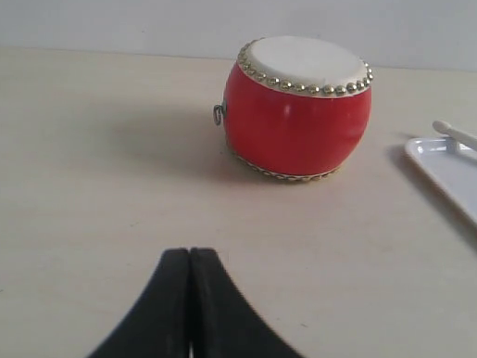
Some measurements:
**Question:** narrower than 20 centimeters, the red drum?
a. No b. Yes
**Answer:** b

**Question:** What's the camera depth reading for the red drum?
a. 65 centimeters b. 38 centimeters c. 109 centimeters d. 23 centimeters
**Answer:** b

